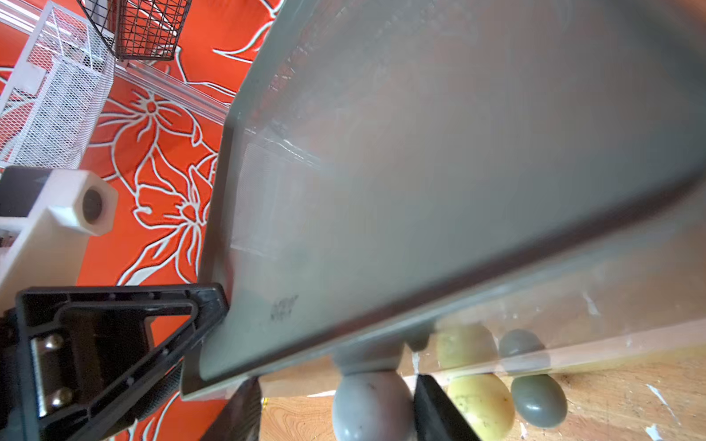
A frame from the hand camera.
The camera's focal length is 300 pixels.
(1) Which is further into the scene, the grey-green knob seen at <537, 400> or the grey knob seen at <372, 417>?
Solution: The grey-green knob.
(2) Estimate the distance between the camera and the surface at <312, 237>. Round it.
Solution: 11 cm.
(3) Say how far the surface at <382, 271> is from the grey knob seen at <372, 417>. Round it.
Solution: 4 cm.
